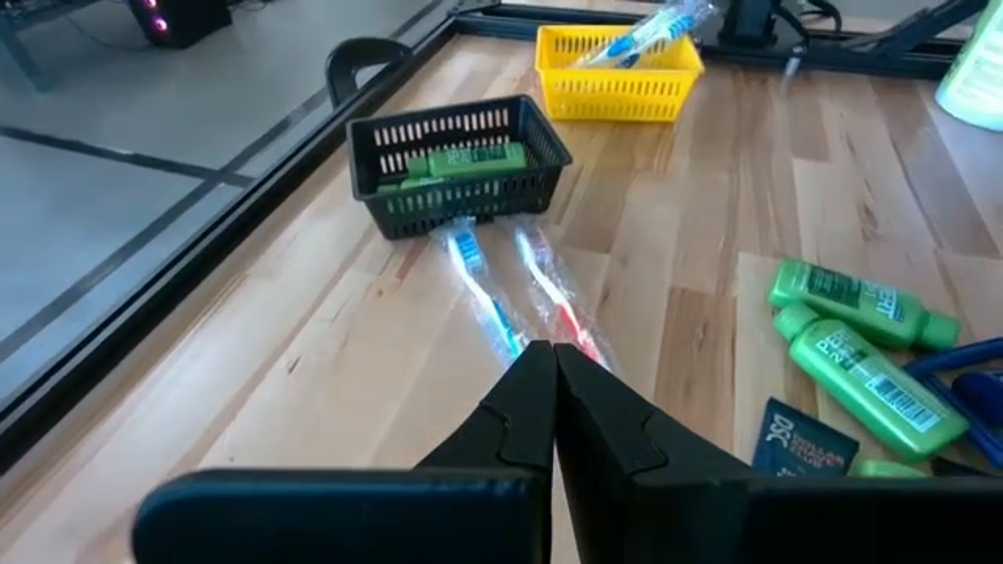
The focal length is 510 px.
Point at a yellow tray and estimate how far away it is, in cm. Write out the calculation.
Position in the image: (638, 94)
Edges: (537, 71), (699, 75)
Size in pixels = sqrt((699 - 537)^2 + (75 - 71)^2) = 162 px
Physical size: about 14.6 cm
Distance from the camera = focal length * physical size / size in pixels = 510 * 14.6 / 162 = 46.0 cm
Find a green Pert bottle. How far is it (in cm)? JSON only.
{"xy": [917, 425], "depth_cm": 24.3}
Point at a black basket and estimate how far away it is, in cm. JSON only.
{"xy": [392, 140], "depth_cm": 42.9}
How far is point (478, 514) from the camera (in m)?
0.035
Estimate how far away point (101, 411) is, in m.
0.290
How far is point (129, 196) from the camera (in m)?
2.008
